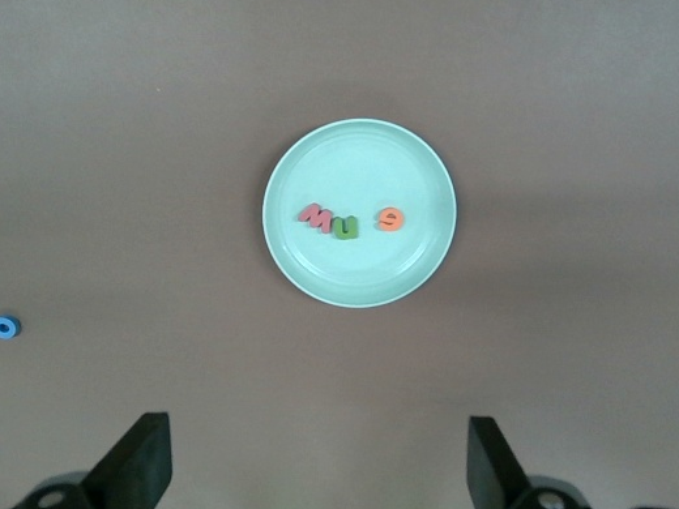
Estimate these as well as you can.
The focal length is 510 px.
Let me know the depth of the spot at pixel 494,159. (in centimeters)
approximately 53 centimeters
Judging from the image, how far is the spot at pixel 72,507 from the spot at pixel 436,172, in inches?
approximately 18 inches
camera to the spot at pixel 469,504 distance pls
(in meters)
approximately 0.66 meters
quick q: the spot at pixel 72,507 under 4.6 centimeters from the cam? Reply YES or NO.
NO
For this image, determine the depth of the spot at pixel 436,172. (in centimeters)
approximately 51 centimeters
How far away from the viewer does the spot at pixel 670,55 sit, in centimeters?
approximately 50 centimeters
